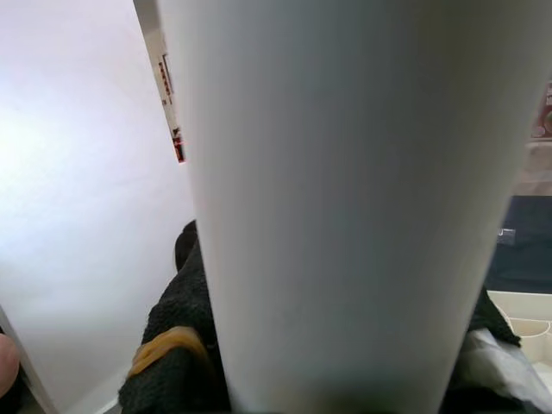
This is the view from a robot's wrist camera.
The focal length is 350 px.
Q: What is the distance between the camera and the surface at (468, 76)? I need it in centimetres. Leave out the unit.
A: 4.3
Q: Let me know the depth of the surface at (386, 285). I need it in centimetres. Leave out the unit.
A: 5.1
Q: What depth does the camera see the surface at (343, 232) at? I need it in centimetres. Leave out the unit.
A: 4.9
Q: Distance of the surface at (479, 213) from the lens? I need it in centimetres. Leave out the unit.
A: 5.0
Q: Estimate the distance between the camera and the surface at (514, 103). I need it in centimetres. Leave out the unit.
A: 4.5
